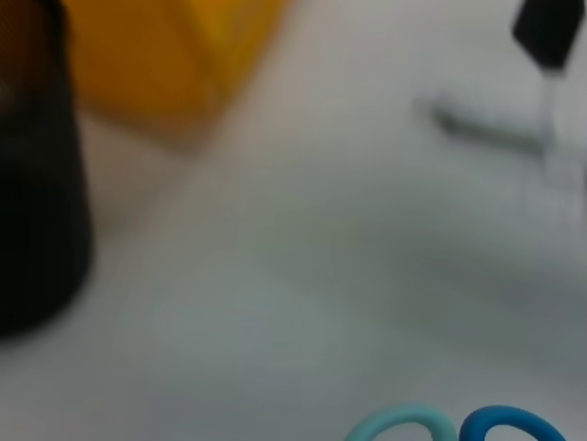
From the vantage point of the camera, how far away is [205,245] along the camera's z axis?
348 mm

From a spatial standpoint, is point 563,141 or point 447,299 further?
point 563,141

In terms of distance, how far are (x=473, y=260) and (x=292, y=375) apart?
0.093 meters

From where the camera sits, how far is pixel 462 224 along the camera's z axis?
36.9 cm

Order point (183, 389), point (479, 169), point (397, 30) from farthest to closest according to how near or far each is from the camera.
point (397, 30) → point (479, 169) → point (183, 389)

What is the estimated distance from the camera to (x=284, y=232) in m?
0.356

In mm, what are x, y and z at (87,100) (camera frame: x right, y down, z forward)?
(-92, -54, 390)

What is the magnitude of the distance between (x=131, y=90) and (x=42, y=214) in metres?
0.106

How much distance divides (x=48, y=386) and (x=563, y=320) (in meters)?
0.195

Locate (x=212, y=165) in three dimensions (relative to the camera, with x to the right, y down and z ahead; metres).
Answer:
(-0.034, -0.024, 0.374)

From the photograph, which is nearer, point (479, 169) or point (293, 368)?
point (293, 368)

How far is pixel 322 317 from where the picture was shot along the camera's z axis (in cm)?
33.3

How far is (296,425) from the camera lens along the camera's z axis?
0.304 m

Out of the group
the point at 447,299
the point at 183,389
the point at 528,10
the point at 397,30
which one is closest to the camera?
the point at 528,10

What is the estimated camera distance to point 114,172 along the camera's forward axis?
366mm

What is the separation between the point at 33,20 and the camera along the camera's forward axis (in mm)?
284

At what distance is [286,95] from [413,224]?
0.286ft

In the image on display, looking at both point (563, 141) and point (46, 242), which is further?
point (563, 141)

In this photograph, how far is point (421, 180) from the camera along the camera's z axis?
0.381 metres

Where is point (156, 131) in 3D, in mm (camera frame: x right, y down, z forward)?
(-60, -39, 382)

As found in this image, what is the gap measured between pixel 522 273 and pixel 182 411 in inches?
5.81

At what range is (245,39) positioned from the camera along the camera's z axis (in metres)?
0.369

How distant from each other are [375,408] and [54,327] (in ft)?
0.395
